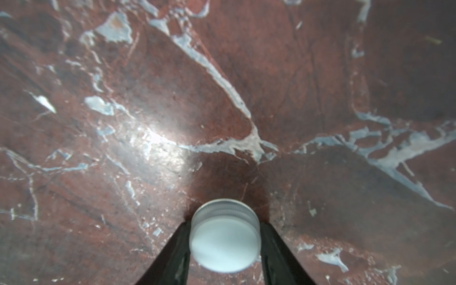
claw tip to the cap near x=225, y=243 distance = 0.012 meters.
